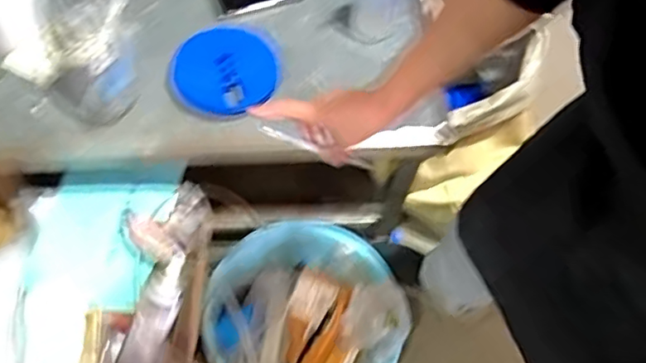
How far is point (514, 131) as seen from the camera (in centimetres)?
107.2

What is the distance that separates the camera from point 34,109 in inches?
34.39

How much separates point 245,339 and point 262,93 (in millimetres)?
435

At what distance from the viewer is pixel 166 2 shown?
982 mm

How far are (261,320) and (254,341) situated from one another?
0.051 meters

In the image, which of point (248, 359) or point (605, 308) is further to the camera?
point (248, 359)

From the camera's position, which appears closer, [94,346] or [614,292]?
[614,292]

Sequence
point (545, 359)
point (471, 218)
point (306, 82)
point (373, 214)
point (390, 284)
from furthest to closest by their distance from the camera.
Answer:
point (373, 214) > point (390, 284) > point (306, 82) > point (471, 218) > point (545, 359)

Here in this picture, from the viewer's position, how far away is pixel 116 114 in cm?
87.2

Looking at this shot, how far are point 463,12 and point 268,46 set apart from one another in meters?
0.497

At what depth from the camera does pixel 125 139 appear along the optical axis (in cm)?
85.8

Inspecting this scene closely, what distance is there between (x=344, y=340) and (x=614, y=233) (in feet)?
1.956

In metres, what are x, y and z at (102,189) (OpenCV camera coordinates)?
(-0.389, 0.014, 0.978)

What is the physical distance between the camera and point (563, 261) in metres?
0.605

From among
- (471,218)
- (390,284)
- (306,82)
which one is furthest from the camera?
(390,284)

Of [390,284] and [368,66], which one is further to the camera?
[390,284]

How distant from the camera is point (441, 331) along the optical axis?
1.179m

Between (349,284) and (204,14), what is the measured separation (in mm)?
546

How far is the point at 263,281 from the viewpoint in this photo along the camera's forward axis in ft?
3.870

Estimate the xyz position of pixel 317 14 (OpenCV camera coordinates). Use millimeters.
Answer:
(-11, -288, 1000)

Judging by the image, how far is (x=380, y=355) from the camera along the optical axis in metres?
1.035

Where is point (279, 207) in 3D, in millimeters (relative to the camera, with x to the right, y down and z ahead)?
(-91, 53, 1181)

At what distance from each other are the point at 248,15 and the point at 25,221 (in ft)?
1.747
